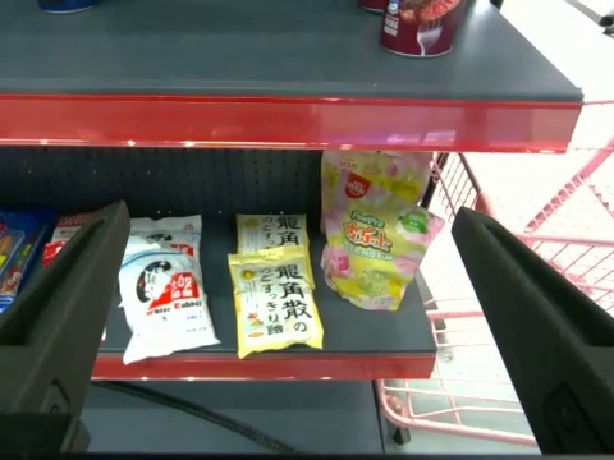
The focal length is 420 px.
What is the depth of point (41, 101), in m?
0.325
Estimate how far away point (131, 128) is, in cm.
32.9
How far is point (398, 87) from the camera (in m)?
0.324
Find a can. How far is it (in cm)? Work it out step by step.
Position in the image: (421, 21)
Edge pixels: (383, 28), (458, 28)
Span in pixels = 458 − 383 = 75 px
Physical span ≈ 6.1 cm
Depth = focal length × physical span ÷ span in pixels = 420 × 6.1 ÷ 75 = 34.2 cm
